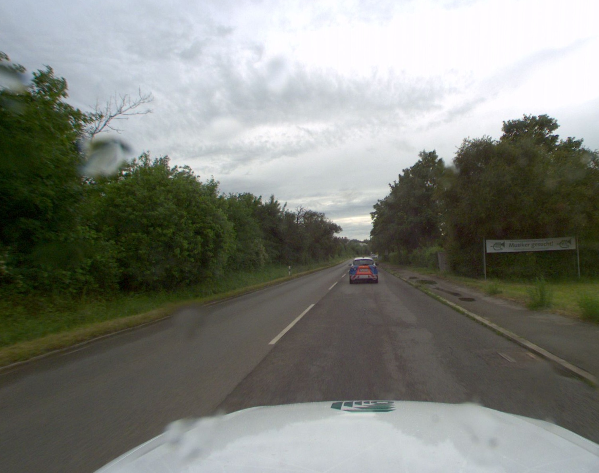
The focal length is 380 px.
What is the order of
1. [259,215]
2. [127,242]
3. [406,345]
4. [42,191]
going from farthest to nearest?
[259,215] → [127,242] → [42,191] → [406,345]

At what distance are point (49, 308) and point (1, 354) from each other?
5.12 m

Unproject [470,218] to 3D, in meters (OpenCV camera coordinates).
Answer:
(9.07, -0.93, 19.24)

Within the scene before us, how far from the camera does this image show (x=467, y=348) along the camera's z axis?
20.0 ft

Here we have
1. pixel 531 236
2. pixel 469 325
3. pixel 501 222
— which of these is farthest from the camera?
pixel 531 236

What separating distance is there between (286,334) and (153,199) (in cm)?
1265

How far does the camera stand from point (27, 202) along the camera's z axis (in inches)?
534

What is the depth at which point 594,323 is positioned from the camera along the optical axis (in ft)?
22.2

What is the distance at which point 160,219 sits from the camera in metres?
17.1

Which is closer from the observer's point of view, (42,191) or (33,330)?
(33,330)

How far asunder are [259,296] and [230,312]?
19.7 feet

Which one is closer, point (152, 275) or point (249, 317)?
point (249, 317)

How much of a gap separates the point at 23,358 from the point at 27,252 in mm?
7321

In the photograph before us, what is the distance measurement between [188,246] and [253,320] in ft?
26.5

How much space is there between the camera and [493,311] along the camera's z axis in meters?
9.55

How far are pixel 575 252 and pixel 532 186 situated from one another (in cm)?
461

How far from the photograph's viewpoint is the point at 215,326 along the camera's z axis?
33.3ft

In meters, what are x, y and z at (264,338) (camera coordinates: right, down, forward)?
(-0.63, 2.01, 7.72)

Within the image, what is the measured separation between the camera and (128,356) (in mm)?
7572

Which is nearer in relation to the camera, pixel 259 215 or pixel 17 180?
pixel 17 180

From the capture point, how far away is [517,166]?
18.6 meters

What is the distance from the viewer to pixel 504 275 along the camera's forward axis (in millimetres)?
19524

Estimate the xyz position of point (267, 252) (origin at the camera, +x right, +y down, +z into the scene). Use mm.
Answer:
(-3543, 2010, 48769)
